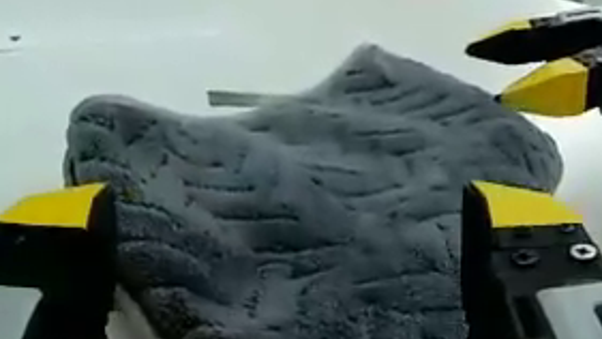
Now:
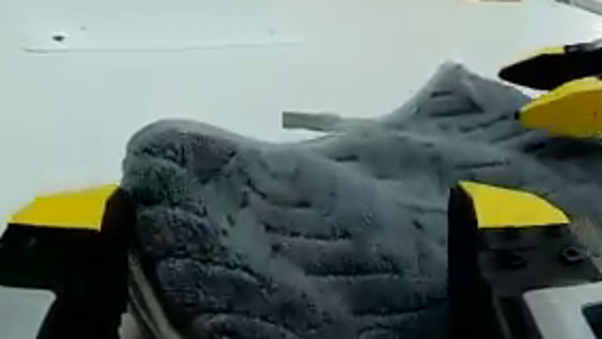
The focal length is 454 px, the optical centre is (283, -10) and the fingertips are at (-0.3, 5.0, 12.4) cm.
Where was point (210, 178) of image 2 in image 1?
[134, 140]
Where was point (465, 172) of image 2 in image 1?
[368, 139]
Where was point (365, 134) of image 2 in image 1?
[279, 107]
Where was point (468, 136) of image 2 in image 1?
[378, 108]
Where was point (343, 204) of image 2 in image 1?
[252, 165]
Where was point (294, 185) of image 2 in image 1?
[211, 149]
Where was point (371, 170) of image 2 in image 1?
[281, 138]
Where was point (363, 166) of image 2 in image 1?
[274, 134]
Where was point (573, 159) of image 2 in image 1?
[476, 125]
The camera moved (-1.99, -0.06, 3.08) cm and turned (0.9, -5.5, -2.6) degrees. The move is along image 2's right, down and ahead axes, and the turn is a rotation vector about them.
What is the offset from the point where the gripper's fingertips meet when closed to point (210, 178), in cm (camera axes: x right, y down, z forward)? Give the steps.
Match in image 1: (134, 140)
Lens distortion: noticeable, but triangulation still works here
Without the rotation = (134, 140) rotated by (-0.9, 5.5, 2.6) degrees = (174, 138)
Shift in y = 138 − 178 = -40 px
Pixels from centre = 138 − (-10) = 148 px
Depth = (focal length × move down − pixels from centre × move ahead) / shift = (454 × (-0.06) − 148 × 3.08) / (-40) = (-27.24 − 455.84) / (-40) = -483.08 / (-40) = 12.1 cm
Right of the camera ≈ -2.1 cm
Down from the camera ≈ 5.4 cm
Offset = (right, down, depth) − fingertips = (-2.1, 5.4, 12.1) − (-0.3, 5.0, 12.4) = (-1.8, 0.4, -0.3) cm
Between the fingers? yes
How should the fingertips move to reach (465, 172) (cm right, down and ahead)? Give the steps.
Match in image 1: (368, 139)
Lens distortion: too large to triangulate
Estimated depth ≈ 17.1 cm
Right of the camera ≈ 7.8 cm
Down from the camera ≈ 7.7 cm
Offset = (right, down, depth) − fingertips = (7.8, 7.7, 17.1) − (-0.3, 5.0, 12.4) = (8.1, 2.7, 4.7) cm
Between the fingers? no
